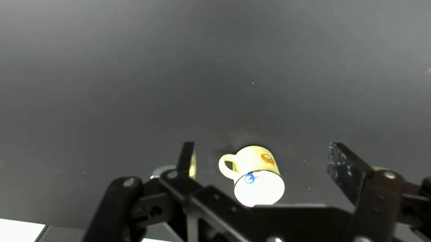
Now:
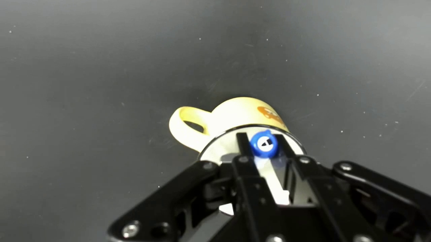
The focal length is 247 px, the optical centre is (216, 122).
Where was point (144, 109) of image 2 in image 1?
[199, 157]
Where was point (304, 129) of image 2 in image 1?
[284, 161]
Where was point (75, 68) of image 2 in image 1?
[164, 141]
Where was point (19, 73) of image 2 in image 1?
[136, 145]
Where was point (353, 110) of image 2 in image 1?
[310, 150]
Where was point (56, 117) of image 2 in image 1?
[153, 164]
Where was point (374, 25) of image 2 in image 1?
[315, 113]
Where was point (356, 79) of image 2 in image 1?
[309, 136]
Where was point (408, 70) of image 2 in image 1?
[336, 131]
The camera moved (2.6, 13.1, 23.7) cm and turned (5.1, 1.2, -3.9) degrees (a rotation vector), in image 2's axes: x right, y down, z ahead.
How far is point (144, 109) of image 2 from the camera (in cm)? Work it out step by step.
In image 1: (199, 157)
Lens distortion: small
Without the rotation = (199, 157) rotated by (-5.1, -1.2, 3.9) degrees = (190, 178)
Disparity in y = 178 − 109 = 69 px
Pixels from centre = 178 − 122 = 56 px
Depth = (focal length × move down − pixels from centre × move ahead) / disparity = (247 × 13.1 − 56 × 23.7) / 69 = (3235.7 − 1327.2) / 69 = 1908.5 / 69 = 27.7 cm
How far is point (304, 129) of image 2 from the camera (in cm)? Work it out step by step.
In image 1: (284, 161)
Lens distortion: small
Without the rotation = (284, 161) rotated by (-5.1, -1.2, 3.9) degrees = (276, 188)
Disparity in y = 188 − 129 = 59 px
Pixels from centre = 188 − 122 = 66 px
Depth = (focal length × move down − pixels from centre × move ahead) / disparity = (247 × 13.1 − 66 × 23.7) / 59 = (3235.7 − 1564.2) / 59 = 1671.5 / 59 = 28.3 cm
